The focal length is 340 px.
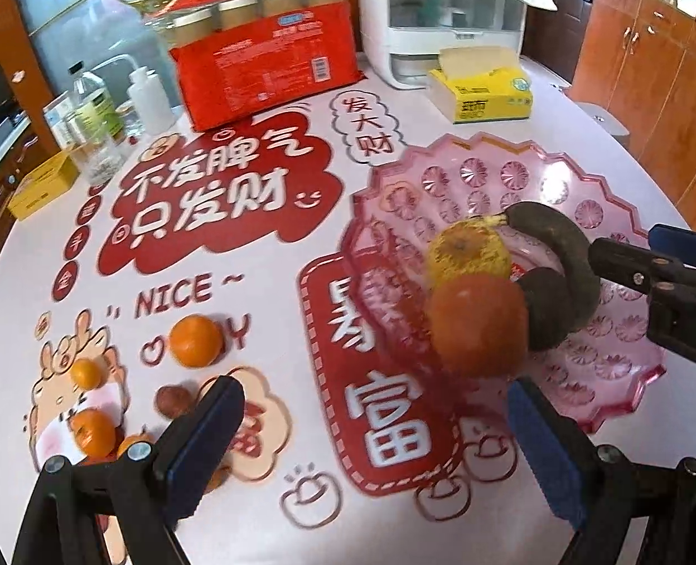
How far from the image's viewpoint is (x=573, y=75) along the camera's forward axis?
1914 mm

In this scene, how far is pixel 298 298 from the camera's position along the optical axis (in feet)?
0.958

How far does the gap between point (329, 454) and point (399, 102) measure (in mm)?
468

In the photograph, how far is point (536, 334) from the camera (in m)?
0.207

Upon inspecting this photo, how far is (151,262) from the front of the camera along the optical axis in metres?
0.334

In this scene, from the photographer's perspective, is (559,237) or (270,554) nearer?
(270,554)

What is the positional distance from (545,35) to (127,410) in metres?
3.389

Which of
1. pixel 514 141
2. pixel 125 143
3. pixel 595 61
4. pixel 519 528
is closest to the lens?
pixel 519 528

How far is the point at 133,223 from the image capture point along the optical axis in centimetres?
37.4

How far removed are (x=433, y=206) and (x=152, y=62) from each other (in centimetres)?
63.3

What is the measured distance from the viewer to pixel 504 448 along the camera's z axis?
0.678 ft

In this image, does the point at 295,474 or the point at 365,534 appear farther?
the point at 295,474

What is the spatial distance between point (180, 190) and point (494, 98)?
43.3cm

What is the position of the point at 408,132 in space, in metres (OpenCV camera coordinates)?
(0.077, -0.197, 0.414)

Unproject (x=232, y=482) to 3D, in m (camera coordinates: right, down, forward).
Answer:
(-0.087, 0.145, 0.211)

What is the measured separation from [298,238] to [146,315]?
172mm

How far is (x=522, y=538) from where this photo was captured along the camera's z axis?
16.6 cm

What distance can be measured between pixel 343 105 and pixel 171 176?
0.271 metres

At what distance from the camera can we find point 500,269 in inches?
8.81

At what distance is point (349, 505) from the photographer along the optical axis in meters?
0.198

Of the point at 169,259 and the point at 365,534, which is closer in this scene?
the point at 365,534

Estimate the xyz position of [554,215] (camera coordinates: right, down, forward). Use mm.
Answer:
(184, -61, 263)

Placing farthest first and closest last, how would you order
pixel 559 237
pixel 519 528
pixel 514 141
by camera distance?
pixel 514 141, pixel 559 237, pixel 519 528
